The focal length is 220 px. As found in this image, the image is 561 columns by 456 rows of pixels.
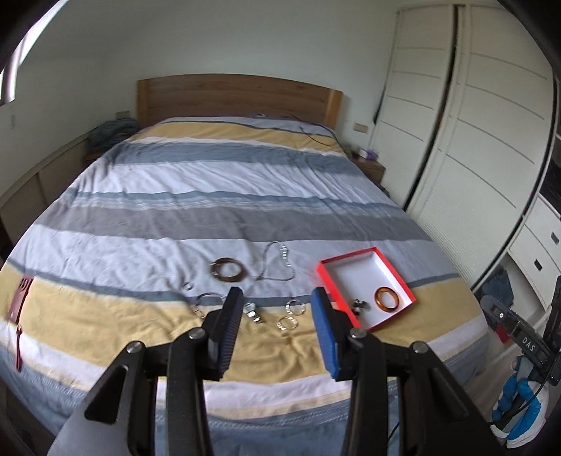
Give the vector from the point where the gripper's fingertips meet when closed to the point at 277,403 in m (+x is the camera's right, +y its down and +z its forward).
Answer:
(0.001, 0.243, 0.147)

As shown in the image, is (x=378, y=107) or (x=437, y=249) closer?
(x=437, y=249)

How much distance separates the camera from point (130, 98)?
129.8cm

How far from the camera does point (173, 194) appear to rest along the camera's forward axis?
0.712 m

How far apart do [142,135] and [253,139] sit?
0.831 m

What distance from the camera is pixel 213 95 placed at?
1465 mm

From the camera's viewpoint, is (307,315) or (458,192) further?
(458,192)

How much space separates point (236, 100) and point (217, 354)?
1.914m

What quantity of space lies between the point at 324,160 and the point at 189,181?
2.835 ft

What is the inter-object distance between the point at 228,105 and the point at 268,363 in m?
1.845

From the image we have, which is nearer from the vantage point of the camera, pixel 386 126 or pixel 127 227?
pixel 127 227

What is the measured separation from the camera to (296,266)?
540 millimetres

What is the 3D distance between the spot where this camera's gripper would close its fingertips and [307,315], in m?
0.343

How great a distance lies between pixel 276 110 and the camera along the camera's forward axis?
164.2 centimetres

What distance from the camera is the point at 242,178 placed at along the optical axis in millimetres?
878

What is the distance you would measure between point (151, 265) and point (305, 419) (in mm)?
466

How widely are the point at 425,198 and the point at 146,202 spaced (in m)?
1.785

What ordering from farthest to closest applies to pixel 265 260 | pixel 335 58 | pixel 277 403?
pixel 335 58 → pixel 265 260 → pixel 277 403

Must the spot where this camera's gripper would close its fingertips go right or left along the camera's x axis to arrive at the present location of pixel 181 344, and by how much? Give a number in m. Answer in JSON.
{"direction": "left", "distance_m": 0.037}

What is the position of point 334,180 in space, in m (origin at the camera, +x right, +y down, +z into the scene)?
(0.292, -0.289, 1.057)

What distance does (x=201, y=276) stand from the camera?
0.464 meters

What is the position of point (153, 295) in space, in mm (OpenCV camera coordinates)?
(-268, 129, 396)

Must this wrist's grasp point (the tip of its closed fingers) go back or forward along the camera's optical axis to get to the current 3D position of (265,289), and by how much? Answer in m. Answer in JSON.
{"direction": "forward", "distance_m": 0.342}

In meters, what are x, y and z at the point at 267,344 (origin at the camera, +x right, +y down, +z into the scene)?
(-0.020, 0.203, 0.367)

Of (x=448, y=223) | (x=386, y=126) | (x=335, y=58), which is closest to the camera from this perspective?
(x=448, y=223)

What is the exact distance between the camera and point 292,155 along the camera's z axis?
1.243m

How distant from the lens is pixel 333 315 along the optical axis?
96 millimetres
